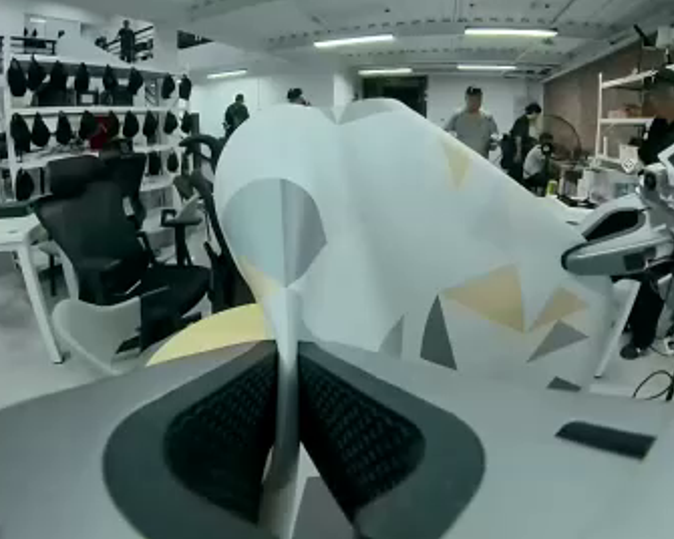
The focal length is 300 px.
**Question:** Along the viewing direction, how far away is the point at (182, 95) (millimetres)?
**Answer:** Approximately 2534 millimetres

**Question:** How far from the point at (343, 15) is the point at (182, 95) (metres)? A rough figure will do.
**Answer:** Approximately 2.09 metres

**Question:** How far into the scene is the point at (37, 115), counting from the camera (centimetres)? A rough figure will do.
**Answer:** Approximately 134 centimetres

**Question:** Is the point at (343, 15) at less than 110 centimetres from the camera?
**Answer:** Nope

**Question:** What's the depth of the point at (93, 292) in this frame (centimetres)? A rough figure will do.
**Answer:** Approximately 115 centimetres

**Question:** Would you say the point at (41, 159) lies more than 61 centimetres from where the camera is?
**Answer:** Yep

